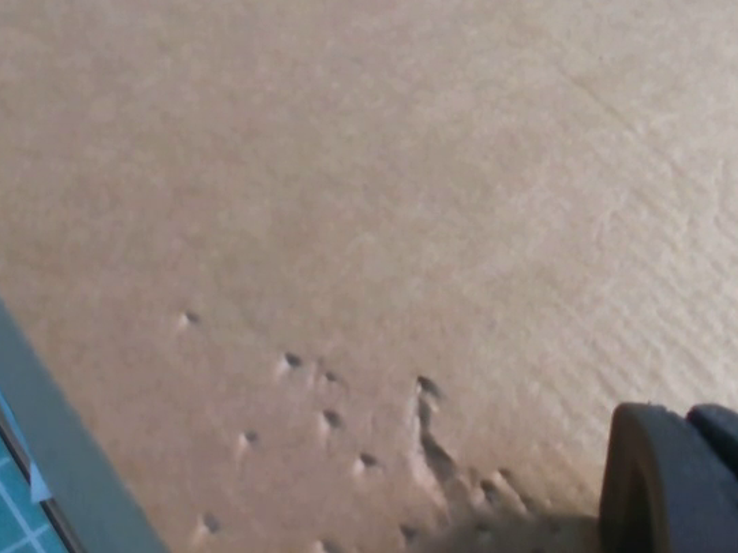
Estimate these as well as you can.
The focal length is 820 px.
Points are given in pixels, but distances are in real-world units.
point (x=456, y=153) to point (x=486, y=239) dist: 1.8 cm
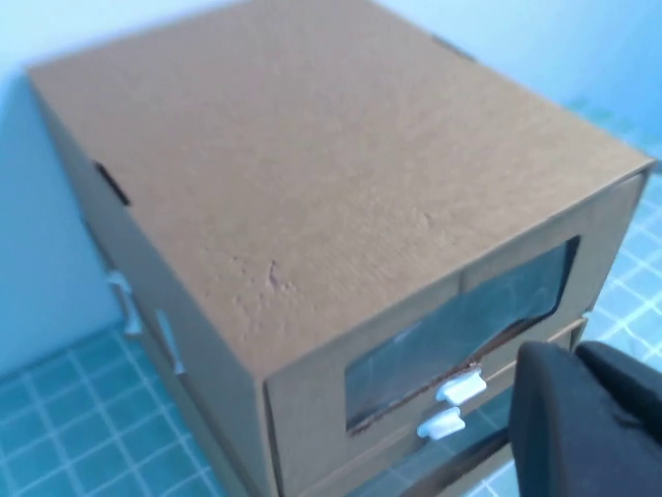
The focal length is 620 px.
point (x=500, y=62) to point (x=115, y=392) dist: 56.6 cm
